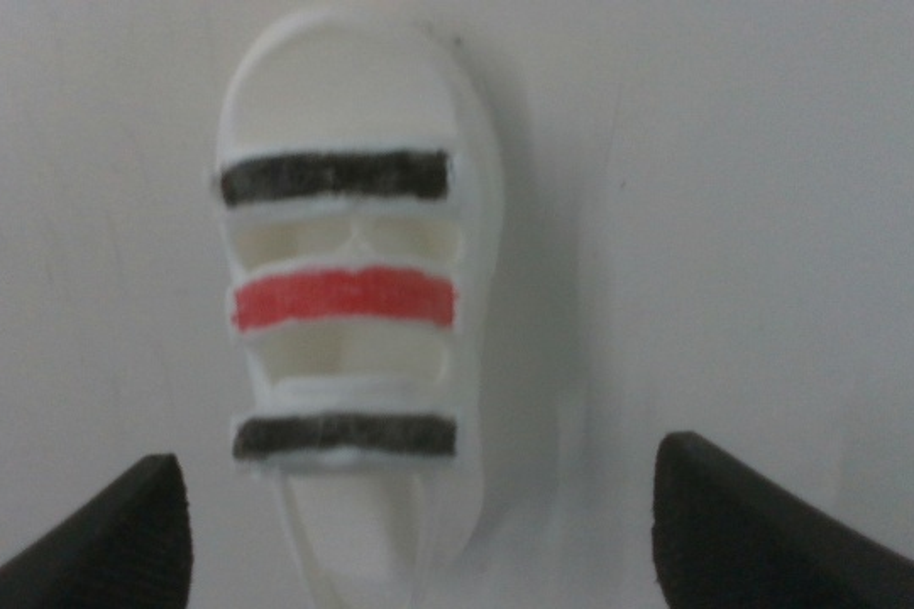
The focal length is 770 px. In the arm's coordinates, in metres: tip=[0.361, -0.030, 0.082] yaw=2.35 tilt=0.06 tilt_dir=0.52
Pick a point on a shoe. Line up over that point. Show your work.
Shoe: at (347, 322)
Where the gripper would land: (429, 436)
Gap right in the image ≈ -0.014 m
Gap up in the image ≈ 0.020 m
Image right, in the arm's axes = (cos(yaw), sin(yaw)) = (cos(2.35), sin(2.35)) = (-0.703, 0.711)
Image up, in the arm's axes = (-sin(yaw), cos(yaw)) = (-0.711, -0.703)
Move = gap right × image right + gap up × image up = -0.014 × (-0.703, 0.711) + 0.020 × (-0.711, -0.703) = (-0.004, -0.024) m
Goal = tip + move = (0.361, -0.030) + (-0.004, -0.024) = (0.357, -0.054) m
Length of the move = √((-0.004)² + (-0.024)²) = 0.024 m
Already lined up (within 0.02 m)? 0.024 ≥ 0.02, so no
